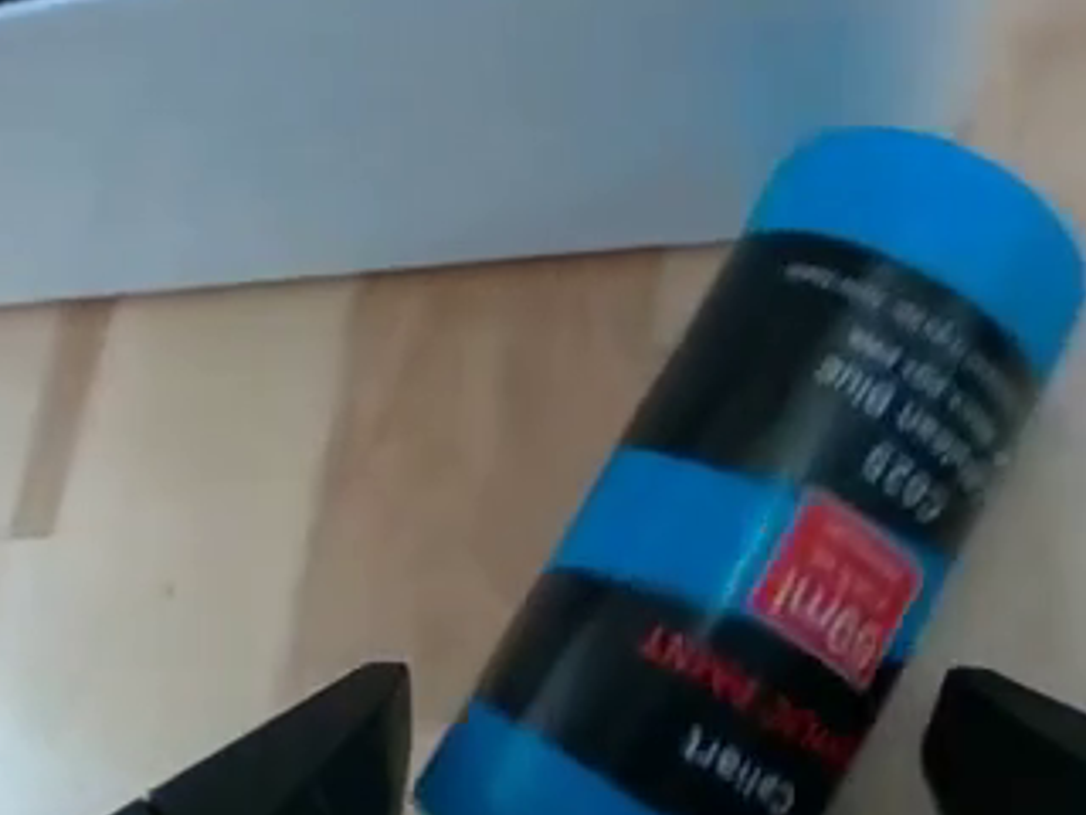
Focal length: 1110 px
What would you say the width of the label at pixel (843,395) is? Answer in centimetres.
3.1 centimetres
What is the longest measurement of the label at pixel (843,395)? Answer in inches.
2.0 inches
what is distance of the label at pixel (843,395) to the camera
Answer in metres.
0.096 metres
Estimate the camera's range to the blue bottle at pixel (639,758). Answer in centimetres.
9.1 centimetres
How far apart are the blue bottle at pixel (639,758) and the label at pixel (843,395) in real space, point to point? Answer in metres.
0.036 metres
